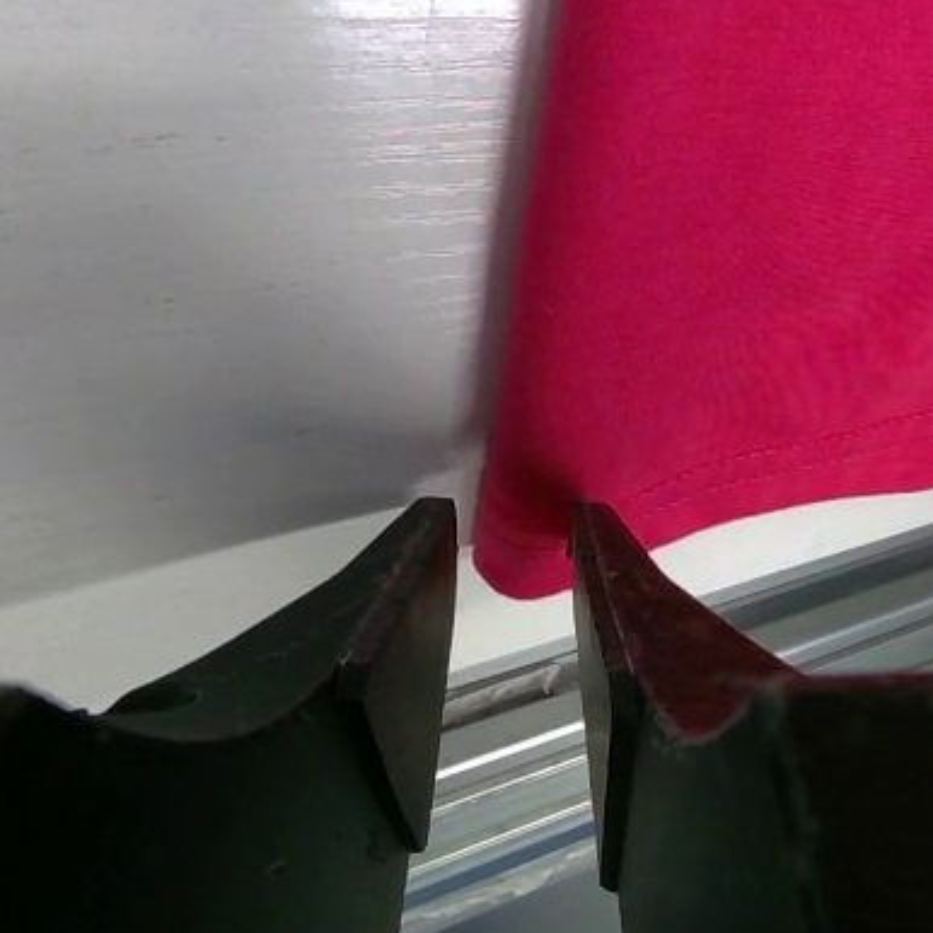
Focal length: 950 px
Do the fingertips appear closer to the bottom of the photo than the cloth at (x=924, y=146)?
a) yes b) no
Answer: a
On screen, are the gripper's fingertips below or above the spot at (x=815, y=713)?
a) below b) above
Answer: b
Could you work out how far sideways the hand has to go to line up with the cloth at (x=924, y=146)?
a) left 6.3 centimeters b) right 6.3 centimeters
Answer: b
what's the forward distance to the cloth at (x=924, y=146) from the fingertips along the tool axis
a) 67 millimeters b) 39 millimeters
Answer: b
